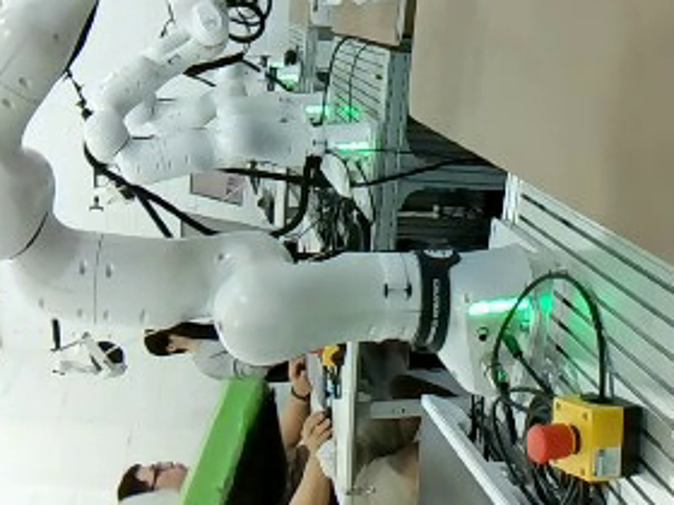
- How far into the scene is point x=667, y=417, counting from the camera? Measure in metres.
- 0.756 m
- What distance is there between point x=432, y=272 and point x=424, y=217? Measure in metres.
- 1.215 m
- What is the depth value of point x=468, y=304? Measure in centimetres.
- 103.2 cm
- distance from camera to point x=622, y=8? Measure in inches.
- 22.8 in
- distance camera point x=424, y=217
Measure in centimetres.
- 225.7 cm
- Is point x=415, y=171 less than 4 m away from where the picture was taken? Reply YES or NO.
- YES
